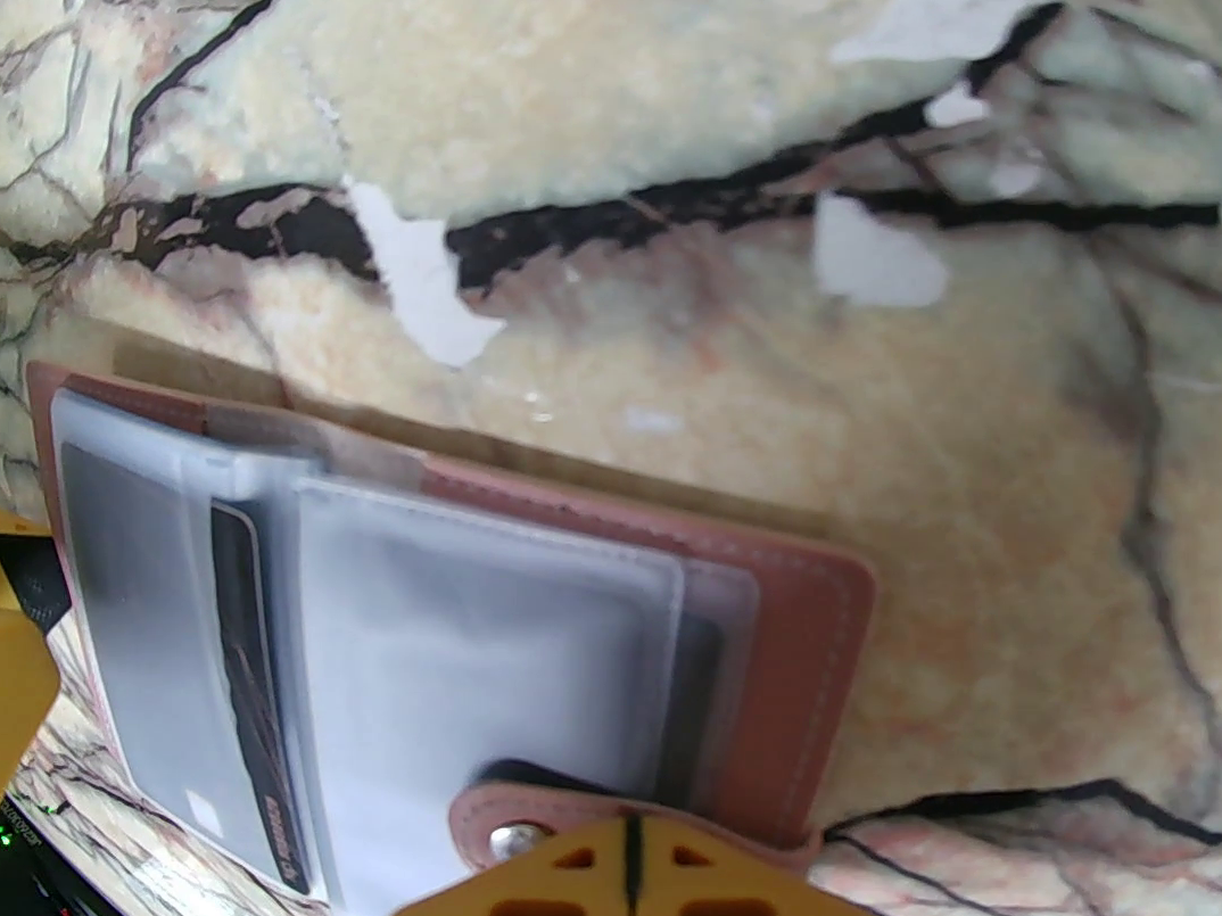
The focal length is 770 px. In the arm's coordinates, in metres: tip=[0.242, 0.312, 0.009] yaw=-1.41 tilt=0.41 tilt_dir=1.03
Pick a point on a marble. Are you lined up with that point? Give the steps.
Marble: at (1131, 463)
Where the gripper would land: (654, 790)
Offset right in the picture ≈ 0.054 m
Offset up in the picture ≈ 0.045 m
Picture right, in the arm's axes = (cos(yaw), sin(yaw)) = (cos(-1.41), sin(-1.41)) = (0.160, -0.987)
Picture up, in the arm's axes = (-sin(yaw), cos(yaw)) = (0.987, 0.160)
Move = offset right × picture right + offset up × picture up = 0.054 × (0.160, -0.987) + 0.045 × (0.987, 0.160) = (0.053, -0.046) m
Target = tip + move = (0.242, 0.312) + (0.053, -0.046) = (0.295, 0.266) m
Length of the move = √(0.053² + (-0.046)²) = 0.070 m
Lined up (within 0.02 m)? 0.070 ≥ 0.02, so no
